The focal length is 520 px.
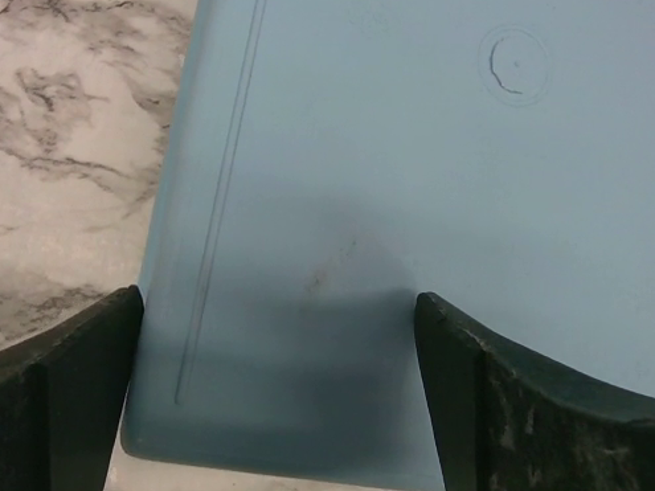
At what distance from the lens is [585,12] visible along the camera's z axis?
0.17 m

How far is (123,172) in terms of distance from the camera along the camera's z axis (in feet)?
0.69

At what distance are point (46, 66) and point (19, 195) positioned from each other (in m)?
0.05

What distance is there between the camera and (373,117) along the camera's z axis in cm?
15.0

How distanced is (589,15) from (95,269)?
0.20 metres

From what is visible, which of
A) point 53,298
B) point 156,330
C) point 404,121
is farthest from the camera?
point 53,298

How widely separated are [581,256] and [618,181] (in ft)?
0.09

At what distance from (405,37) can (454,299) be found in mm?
79

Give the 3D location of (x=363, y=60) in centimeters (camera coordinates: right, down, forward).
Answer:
(1.0, -5.4, 15.0)

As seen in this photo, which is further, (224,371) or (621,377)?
(621,377)

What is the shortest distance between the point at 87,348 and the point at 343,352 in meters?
0.07

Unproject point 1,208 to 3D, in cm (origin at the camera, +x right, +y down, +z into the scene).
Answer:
(-12.9, -1.5, 19.8)

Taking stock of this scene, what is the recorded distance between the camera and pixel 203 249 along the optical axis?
0.14 metres

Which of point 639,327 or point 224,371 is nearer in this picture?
point 224,371

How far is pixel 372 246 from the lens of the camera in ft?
0.49

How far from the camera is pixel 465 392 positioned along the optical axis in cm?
10.5

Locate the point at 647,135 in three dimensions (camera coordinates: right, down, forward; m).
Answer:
(0.104, -0.036, 0.173)

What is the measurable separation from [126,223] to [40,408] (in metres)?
0.13

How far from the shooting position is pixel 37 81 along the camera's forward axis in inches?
8.00

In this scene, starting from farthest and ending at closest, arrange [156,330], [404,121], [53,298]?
[53,298], [404,121], [156,330]

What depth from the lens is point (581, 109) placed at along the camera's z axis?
0.17 meters

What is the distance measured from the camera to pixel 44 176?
202mm
